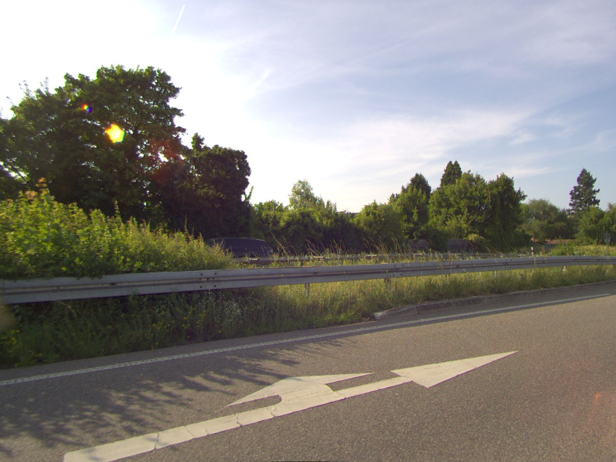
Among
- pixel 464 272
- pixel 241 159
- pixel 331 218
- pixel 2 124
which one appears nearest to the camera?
pixel 464 272

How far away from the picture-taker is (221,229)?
1026 inches

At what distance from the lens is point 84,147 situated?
22.1 m

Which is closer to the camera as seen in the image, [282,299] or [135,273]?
[135,273]

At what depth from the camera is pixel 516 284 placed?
953cm

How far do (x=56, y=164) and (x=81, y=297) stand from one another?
18170mm

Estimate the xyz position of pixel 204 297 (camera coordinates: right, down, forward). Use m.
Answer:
(-1.65, 1.02, 6.00)

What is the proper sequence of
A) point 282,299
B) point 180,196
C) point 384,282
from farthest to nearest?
1. point 180,196
2. point 384,282
3. point 282,299

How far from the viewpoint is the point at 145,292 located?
232 inches

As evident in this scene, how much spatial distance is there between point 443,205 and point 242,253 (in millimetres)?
40210

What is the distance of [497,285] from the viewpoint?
8.77 metres

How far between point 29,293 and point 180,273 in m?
1.86

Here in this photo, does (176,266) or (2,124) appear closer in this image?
(176,266)

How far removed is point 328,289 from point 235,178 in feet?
62.9

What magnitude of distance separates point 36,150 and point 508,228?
4393 cm

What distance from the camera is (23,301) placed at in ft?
16.7

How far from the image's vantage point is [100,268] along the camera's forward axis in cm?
515

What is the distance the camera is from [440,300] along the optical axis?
7543mm

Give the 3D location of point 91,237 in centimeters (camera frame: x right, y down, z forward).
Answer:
(-339, 9, 589)

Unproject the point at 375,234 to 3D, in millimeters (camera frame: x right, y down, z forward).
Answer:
(5792, 303, 32728)

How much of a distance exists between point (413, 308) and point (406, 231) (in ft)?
116

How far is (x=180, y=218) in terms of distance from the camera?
964 inches

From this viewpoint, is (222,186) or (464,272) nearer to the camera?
(464,272)
